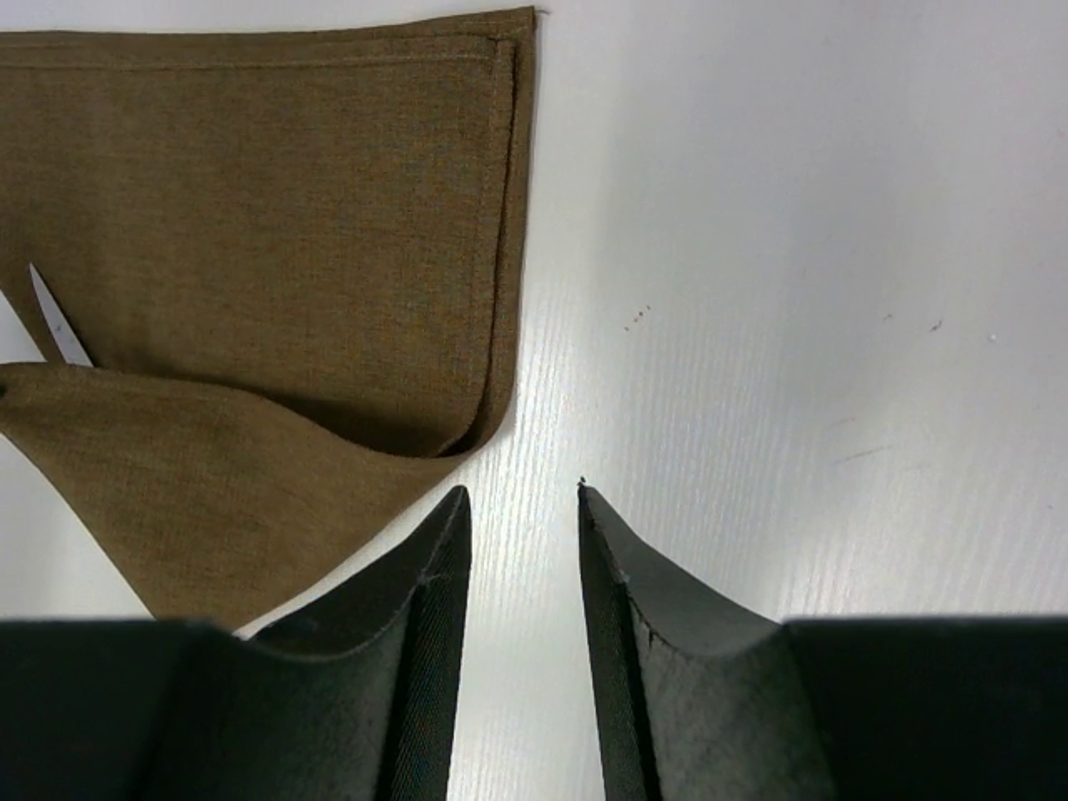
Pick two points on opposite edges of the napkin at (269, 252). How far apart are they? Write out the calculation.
Actual size ~ 29.1 cm
Opposite edges: (269, 34), (269, 609)
Apparent size = 609 - 34 = 575 px
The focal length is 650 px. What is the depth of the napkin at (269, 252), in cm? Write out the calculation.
Depth = focal length * actual size / apparent size = 650 * 29.1 / 575 = 32.9 cm
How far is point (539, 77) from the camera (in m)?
0.262
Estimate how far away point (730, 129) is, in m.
0.239
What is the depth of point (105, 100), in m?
0.345
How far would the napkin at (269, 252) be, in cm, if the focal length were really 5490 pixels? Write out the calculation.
Depth = focal length * actual size / apparent size = 5490 * 29.1 / 575 = 277.8 cm
